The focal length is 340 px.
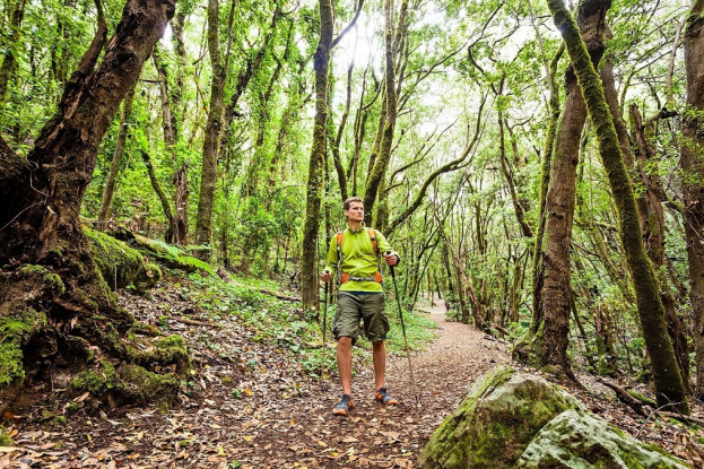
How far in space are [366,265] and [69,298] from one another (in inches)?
135

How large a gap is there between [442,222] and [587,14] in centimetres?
1506

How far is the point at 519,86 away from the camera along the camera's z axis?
1138 cm

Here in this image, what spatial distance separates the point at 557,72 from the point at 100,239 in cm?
1295

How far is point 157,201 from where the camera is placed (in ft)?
41.0

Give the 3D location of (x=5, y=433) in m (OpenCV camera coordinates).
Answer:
(-2.52, 1.45, 2.46)

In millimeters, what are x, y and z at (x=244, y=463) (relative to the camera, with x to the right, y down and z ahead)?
(-989, 2114, 3115)

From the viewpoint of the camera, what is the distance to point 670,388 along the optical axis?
452 cm

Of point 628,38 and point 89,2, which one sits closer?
point 628,38

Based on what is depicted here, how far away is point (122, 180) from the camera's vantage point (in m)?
8.81

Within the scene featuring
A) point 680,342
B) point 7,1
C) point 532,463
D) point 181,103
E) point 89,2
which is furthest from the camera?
point 181,103

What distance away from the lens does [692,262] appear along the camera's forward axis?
6586 millimetres

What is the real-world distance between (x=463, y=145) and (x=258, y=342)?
22.8 m

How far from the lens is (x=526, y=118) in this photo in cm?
1577

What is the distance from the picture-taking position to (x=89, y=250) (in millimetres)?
4051

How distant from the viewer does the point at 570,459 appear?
1.83 meters

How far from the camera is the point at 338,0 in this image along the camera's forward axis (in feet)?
38.3

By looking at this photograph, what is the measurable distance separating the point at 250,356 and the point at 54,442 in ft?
10.4

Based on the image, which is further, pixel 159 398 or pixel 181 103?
pixel 181 103

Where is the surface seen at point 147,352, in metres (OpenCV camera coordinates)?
(-2.42, 1.39, 4.00)

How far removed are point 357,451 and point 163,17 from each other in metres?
5.65

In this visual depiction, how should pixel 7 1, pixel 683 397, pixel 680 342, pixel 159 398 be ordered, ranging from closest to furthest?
pixel 159 398, pixel 683 397, pixel 7 1, pixel 680 342

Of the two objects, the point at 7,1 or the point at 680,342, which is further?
the point at 680,342
